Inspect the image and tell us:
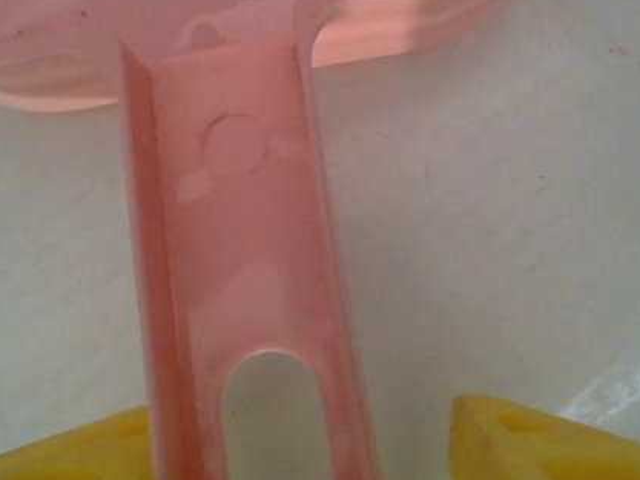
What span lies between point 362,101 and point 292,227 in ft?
0.14

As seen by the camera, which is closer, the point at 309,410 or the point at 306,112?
the point at 306,112

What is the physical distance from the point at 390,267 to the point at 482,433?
0.134 ft

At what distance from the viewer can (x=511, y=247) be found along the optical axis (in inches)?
4.39

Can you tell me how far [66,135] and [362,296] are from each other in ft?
0.21

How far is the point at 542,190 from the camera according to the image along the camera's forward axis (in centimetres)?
11.2

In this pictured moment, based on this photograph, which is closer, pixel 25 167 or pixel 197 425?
pixel 197 425

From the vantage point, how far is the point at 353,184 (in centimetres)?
11.3

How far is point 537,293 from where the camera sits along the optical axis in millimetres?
111

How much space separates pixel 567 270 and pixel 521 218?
0.041 ft

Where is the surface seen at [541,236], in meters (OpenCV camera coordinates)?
(0.041, -0.001, 0.111)

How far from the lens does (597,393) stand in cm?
11.0

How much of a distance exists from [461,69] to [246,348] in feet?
0.22

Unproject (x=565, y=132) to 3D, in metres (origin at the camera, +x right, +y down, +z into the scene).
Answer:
(0.046, -0.020, 0.112)

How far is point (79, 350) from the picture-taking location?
11.3 cm

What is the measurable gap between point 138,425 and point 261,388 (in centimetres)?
3.2

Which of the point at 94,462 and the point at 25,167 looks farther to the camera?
the point at 25,167

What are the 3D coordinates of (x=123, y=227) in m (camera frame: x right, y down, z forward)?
(-0.037, -0.002, 0.114)

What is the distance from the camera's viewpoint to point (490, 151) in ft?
0.37

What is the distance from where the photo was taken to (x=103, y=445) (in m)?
0.08

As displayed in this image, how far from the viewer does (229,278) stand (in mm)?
81
